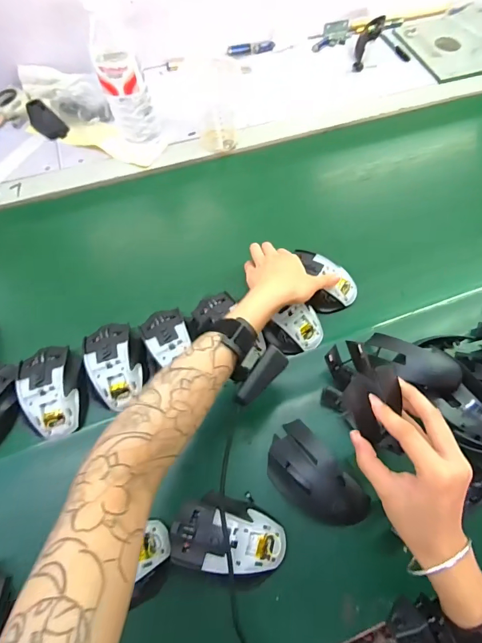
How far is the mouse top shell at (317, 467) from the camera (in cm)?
42.3
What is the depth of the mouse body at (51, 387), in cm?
47.3
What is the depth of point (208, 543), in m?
0.361
